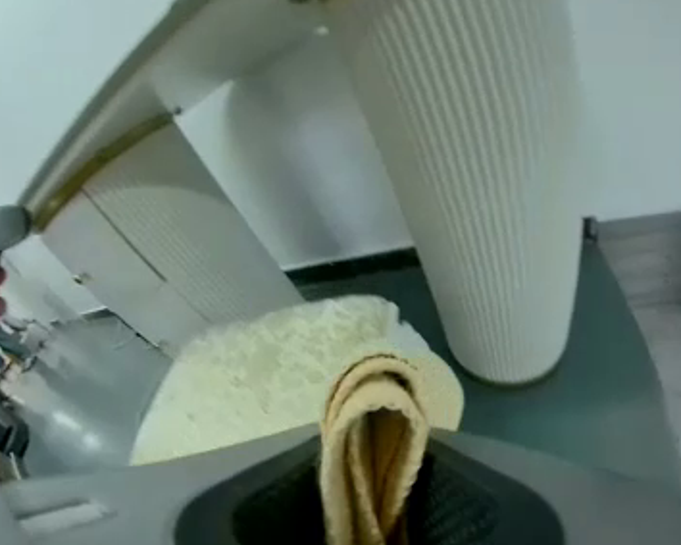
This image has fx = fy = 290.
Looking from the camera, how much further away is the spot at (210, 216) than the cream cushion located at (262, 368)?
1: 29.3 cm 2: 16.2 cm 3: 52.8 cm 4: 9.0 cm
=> 1
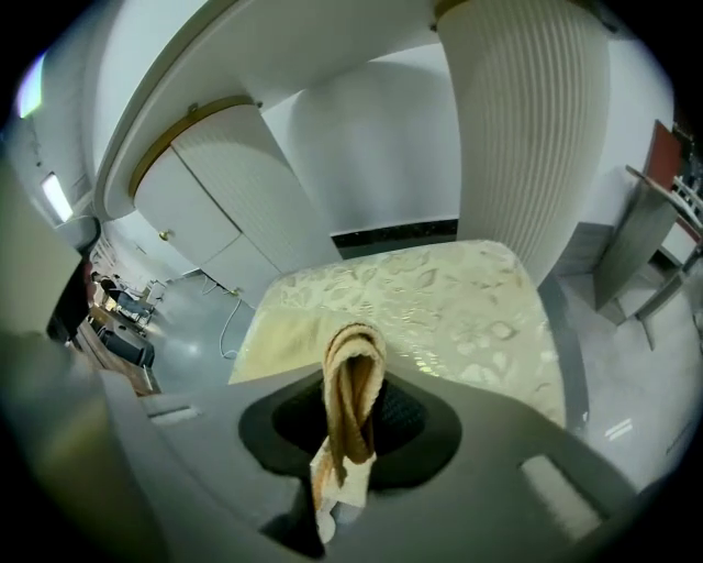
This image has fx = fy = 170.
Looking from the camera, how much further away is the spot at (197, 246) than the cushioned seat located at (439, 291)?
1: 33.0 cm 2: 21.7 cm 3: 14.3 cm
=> 3
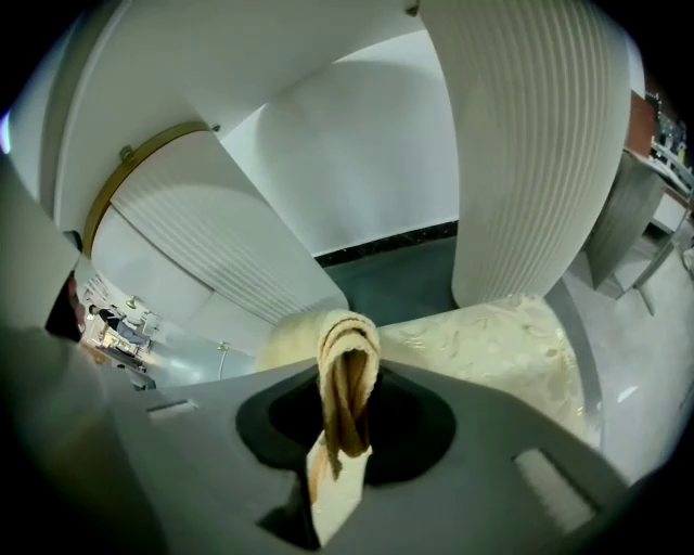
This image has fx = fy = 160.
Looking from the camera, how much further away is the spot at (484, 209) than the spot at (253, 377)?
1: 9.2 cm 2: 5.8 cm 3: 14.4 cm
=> 3
